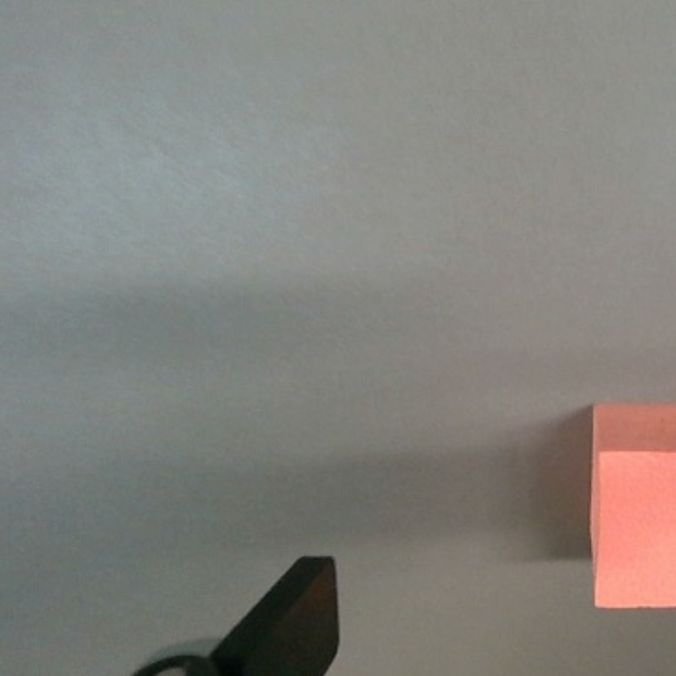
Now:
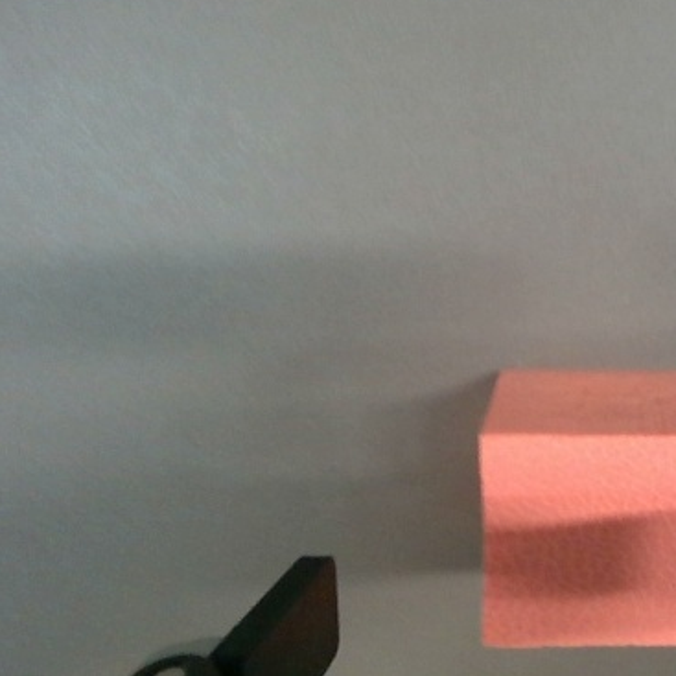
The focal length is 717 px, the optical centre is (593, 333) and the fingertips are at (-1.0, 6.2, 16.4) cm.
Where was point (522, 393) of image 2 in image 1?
[615, 421]
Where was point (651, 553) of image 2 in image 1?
out of view
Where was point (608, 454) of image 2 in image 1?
out of view
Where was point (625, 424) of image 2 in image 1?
out of view
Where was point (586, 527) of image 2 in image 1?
[672, 522]
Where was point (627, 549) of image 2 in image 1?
out of view
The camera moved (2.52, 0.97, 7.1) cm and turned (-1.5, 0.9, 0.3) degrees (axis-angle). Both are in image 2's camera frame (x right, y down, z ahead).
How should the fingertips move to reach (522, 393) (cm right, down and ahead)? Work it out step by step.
In image 1: (615, 421)
Lens distortion: small
Corrected for the turn = (615, 421) rotated by (1.5, -0.9, -0.3) degrees = (604, 402)
Disparity in x = 604 − 522 = 82 px
Pixels from centre = 604 − 593 = 11 px
Depth = (focal length × move right − pixels from centre × move ahead) / disparity = (717 × 2.52 − 11 × 7.1) / 82 = (1806.84 − 78.1) / 82 = 1728.74 / 82 = 21.1 cm
Right of the camera = (x − centre x) × depth / focal length = (522 − 593) × 21.1 / 717 = -2.1 cm
Down from the camera = (y − centre y) × depth / focal length = (393 − 333) × 21.1 / 717 = 1.8 cm
Offset = (right, down, depth) − fingertips = (-2.1, 1.8, 21.1) − (-1.0, 6.2, 16.4) = (-1.1, -4.4, 4.7) cm
Between the fingers? no
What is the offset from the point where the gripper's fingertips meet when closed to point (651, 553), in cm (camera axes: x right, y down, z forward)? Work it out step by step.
In image 1: out of view, so can't triangulate
Depth by eye ≈ 17.9 cm
Right of the camera = (x − centre x) × depth / focal length = (651 − 593) × 17.9 / 717 = 1.4 cm
Down from the camera = (y − centre y) × depth / focal length = (553 − 333) × 17.9 / 717 = 5.5 cm
Offset = (right, down, depth) − fingertips = (1.4, 5.5, 17.9) − (-1.0, 6.2, 16.4) = (2.4, -0.7, 1.5) cm
Between the fingers? no
